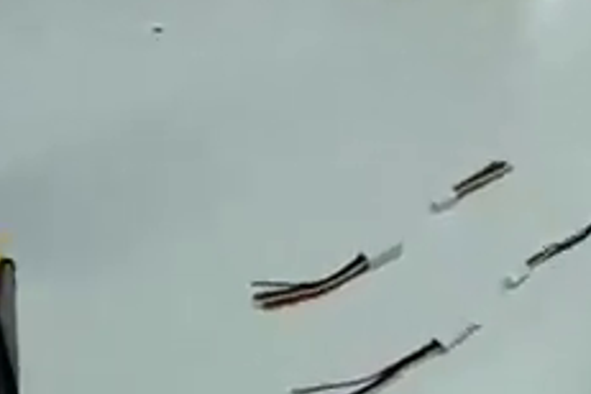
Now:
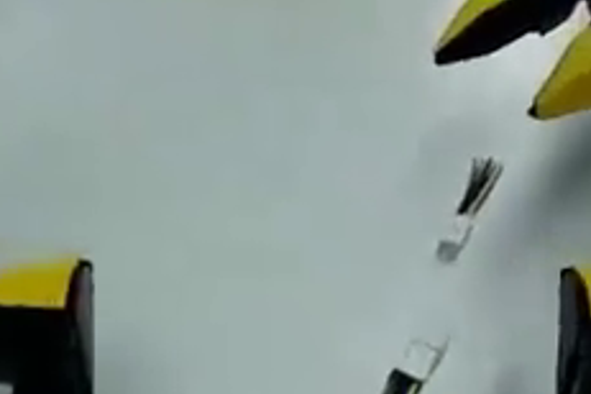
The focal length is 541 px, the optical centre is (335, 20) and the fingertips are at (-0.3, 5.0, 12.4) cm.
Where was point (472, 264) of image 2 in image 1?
[454, 225]
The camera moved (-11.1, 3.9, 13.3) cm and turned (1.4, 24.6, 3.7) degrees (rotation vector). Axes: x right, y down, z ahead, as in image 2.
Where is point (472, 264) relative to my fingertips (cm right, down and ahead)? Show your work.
Same point in image 1: (454, 225)
Lens distortion: large, but it has little effect on this depth
Corrected for the turn = (454, 225) rotated by (-1.4, -24.6, -3.7) degrees = (232, 239)
Disparity in x = 232 - 472 = -240 px
Pixels from centre = 232 - 335 = -103 px
Depth = (focal length * move right - pixels from centre * move ahead) / disparity = (541 * (-11.1) - (-103) * 13.3) / (-240) = (-6005.1 - (-1369.9)) / (-240) = -4635.2 / (-240) = 19.3 cm
Right of the camera ≈ 5.4 cm
Down from the camera ≈ 9.6 cm
From the fingertips = (right, down, depth) - fingertips = (5.4, 9.6, 19.3) - (-0.3, 5.0, 12.4) = (5.7, 4.6, 6.9) cm
Between the fingers? no
